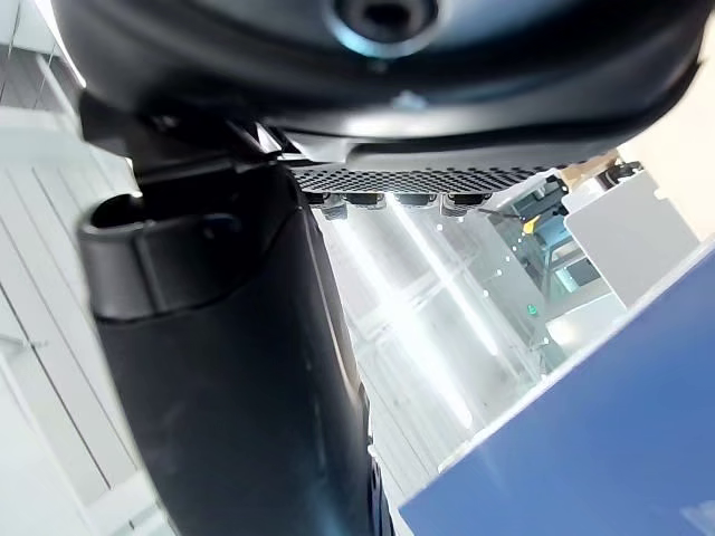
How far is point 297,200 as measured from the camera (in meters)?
0.06

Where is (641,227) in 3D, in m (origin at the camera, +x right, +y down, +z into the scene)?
(0.847, -0.144, 1.025)

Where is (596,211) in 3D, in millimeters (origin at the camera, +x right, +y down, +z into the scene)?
(734, -199, 1066)

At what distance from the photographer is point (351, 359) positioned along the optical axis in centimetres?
8.6

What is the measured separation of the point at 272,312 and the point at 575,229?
4.148 ft

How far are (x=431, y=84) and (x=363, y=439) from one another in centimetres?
7.9

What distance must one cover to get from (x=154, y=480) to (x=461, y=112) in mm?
86

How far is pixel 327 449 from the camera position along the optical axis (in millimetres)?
67

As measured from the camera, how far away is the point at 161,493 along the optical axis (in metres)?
0.07

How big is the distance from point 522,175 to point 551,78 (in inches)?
1.07

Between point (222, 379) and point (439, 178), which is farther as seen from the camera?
point (439, 178)

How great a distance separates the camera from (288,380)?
0.202 ft

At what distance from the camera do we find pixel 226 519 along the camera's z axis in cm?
6.6

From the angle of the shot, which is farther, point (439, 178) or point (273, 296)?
point (439, 178)

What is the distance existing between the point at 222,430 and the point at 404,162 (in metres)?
0.06

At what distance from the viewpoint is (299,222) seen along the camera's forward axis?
0.206ft

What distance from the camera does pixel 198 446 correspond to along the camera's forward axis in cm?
6.1

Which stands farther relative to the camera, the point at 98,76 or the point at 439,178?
the point at 439,178

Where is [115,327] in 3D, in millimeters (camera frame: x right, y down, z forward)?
(-42, 9, 56)

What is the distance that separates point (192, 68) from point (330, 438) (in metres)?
0.07

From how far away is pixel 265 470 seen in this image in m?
0.06
